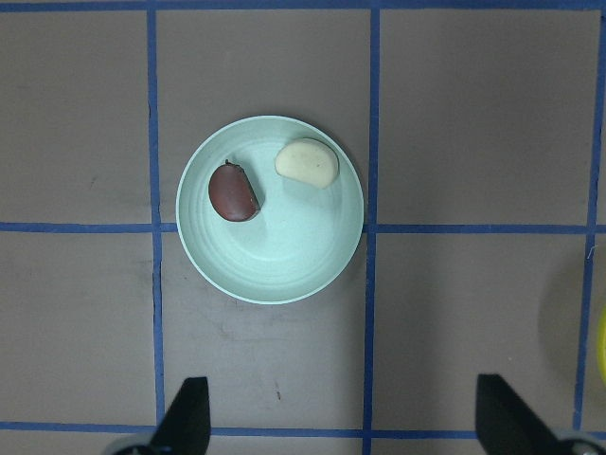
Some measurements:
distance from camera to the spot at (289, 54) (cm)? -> roughly 47.3 centimetres
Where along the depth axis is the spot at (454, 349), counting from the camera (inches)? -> roughly 19.6 inches
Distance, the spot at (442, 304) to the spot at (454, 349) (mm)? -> roughly 54 millimetres
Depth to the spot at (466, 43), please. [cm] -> roughly 46.8 centimetres
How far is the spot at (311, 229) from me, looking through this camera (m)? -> roughly 0.484 metres
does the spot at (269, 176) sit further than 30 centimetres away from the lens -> yes
